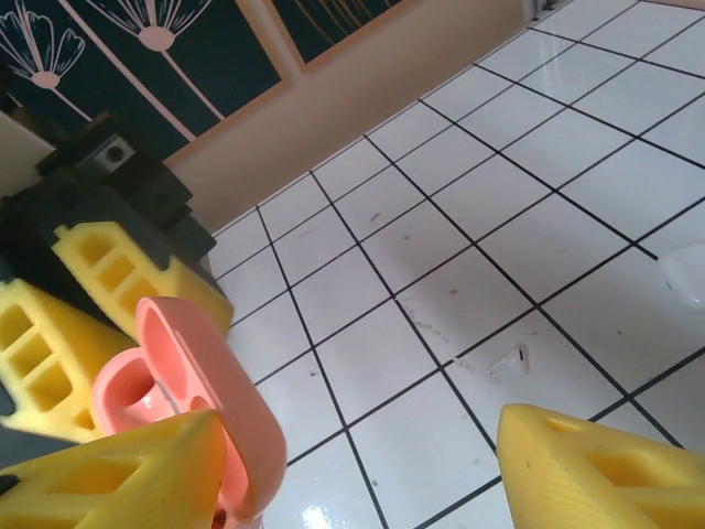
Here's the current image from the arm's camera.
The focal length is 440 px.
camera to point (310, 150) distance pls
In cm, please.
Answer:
72.8 centimetres.
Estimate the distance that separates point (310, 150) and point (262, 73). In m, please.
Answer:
0.140 metres.
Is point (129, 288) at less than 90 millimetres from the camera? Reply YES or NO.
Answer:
NO.
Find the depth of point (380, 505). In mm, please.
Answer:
335 millimetres.
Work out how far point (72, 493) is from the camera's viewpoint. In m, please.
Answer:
0.065 metres.
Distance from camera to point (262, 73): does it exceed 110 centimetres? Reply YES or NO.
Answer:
NO.
